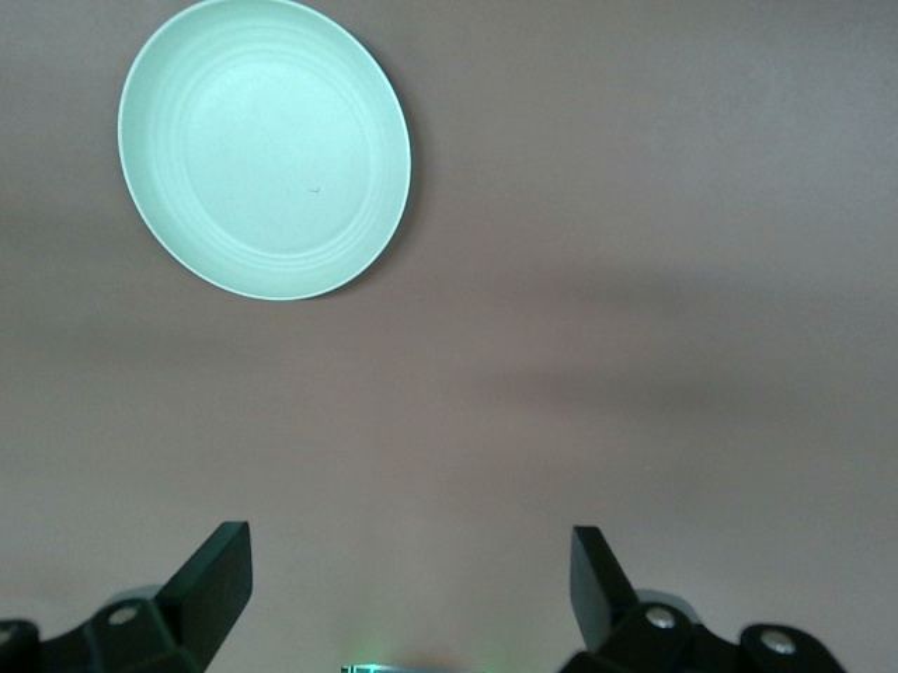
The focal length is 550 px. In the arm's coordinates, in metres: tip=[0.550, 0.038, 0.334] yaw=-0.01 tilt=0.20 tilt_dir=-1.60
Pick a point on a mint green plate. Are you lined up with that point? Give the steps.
Mint green plate: pixel (267, 153)
Going straight down, the gripper lands at: (437, 289)
Offset right in the picture ≈ -0.135 m
Offset up in the picture ≈ 0.118 m
Picture right, in the arm's axes = (cos(yaw), sin(yaw)) = (cos(-0.01), sin(-0.01)) = (1.000, -0.010)
Picture up, in the arm's axes = (-sin(yaw), cos(yaw)) = (0.010, 1.000)
Move = offset right × picture right + offset up × picture up = -0.135 × (1.000, -0.010) + 0.118 × (0.010, 1.000) = (-0.134, 0.119) m
New position = tip + move = (0.550, 0.038) + (-0.134, 0.119) = (0.416, 0.157) m
Distance to move = √((-0.134)² + 0.119²) = 0.179 m
Lined up (within 0.02 m)? 0.179 ≥ 0.02, so no
